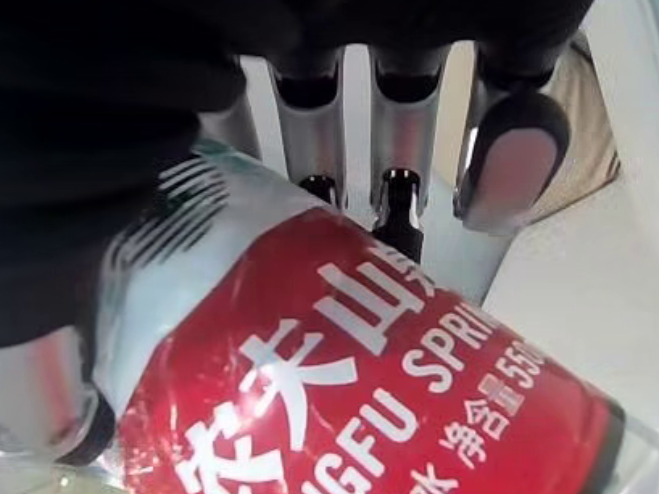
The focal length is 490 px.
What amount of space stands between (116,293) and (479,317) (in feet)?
0.194

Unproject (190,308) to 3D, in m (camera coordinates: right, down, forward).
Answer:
(-0.021, 0.010, 0.075)

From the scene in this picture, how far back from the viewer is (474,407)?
6.7cm

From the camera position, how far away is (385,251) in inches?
3.31

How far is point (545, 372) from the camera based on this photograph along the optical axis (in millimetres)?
75

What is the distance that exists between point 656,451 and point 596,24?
471 millimetres

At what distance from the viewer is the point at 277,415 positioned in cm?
6.6

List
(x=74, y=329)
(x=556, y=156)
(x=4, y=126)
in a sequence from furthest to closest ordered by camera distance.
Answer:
(x=556, y=156) → (x=74, y=329) → (x=4, y=126)

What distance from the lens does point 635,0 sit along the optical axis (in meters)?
0.420

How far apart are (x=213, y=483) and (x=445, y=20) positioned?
0.239ft

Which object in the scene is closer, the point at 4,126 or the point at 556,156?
the point at 4,126

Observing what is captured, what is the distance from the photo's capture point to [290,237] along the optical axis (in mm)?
80

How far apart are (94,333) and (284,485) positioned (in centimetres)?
3.8

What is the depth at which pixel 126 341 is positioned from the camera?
0.254ft

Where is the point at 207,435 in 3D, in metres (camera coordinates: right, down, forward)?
(-0.018, 0.027, 0.069)

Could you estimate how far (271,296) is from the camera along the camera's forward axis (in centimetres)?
7.5

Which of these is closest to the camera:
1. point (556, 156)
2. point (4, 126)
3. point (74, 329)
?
point (4, 126)

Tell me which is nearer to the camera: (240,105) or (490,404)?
(490,404)

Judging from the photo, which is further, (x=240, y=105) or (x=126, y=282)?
(x=240, y=105)

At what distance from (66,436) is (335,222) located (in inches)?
2.25

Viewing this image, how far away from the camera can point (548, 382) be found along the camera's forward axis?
7.4cm

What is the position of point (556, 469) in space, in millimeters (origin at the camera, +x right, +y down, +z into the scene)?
(31, 30, 63)
